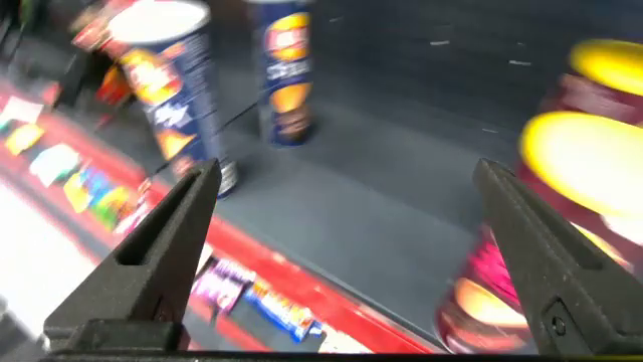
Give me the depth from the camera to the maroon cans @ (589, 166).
Looks like 14.6 centimeters.
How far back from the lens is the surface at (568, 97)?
The depth is 26.0 centimeters.
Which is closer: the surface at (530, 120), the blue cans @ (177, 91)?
The blue cans @ (177, 91) are closer.
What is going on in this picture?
A gripper's two dark jaws are open over a dark shelf with a red front edge, with blue canisters on the left, dark red ones with yellow lids on the right, and colourful small packets along the front.
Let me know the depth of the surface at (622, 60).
Looks like 22.3 centimeters.
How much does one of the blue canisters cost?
Can't tell from the photo.
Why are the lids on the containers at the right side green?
They're yellow, not green.
